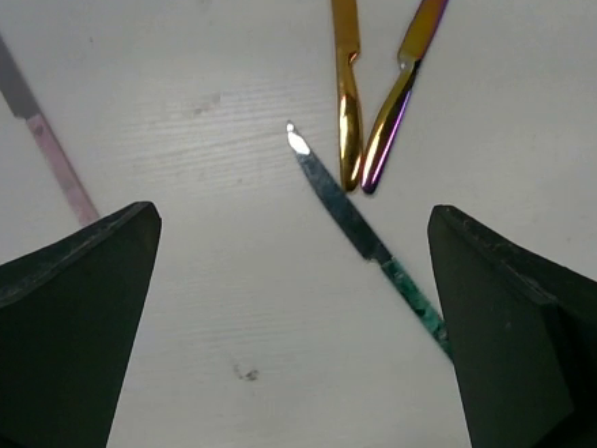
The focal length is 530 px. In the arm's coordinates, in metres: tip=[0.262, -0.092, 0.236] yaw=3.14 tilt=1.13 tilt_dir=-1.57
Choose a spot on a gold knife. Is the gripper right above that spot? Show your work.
Gold knife: at (343, 3)
Spot straight below the gripper: (304, 258)
Offset right in the image ≈ 0.027 m
Offset up in the image ≈ 0.188 m
Image right, in the arm's axes = (cos(yaw), sin(yaw)) = (cos(3.14), sin(3.14)) = (-1.000, 0.002)
Image up, in the arm's axes = (-sin(yaw), cos(yaw)) = (-0.002, -1.000)
Move = offset right · image right + offset up · image up = 0.027 · (-1.000, 0.002) + 0.188 · (-0.002, -1.000) = (-0.027, -0.188) m
Target = tip + move = (0.262, -0.092) + (-0.027, -0.188) = (0.235, -0.280) m
Distance to move = √((-0.027)² + (-0.188)²) = 0.190 m
Lined up (within 0.02 m)? 0.190 ≥ 0.02, so no
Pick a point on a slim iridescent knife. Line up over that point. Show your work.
Slim iridescent knife: at (422, 29)
Spot straight below the gripper: (304, 258)
Offset right in the image ≈ 0.085 m
Offset up in the image ≈ 0.166 m
Image right, in the arm's axes = (cos(yaw), sin(yaw)) = (cos(3.14), sin(3.14)) = (-1.000, 0.002)
Image up, in the arm's axes = (-sin(yaw), cos(yaw)) = (-0.002, -1.000)
Move = offset right · image right + offset up · image up = 0.085 · (-1.000, 0.002) + 0.166 · (-0.002, -1.000) = (-0.085, -0.166) m
Target = tip + move = (0.262, -0.092) + (-0.085, -0.166) = (0.177, -0.258) m
Distance to move = √((-0.085)² + (-0.166)²) = 0.186 m
Lined up to begin with (within 0.02 m)? 0.186 ≥ 0.02, so no
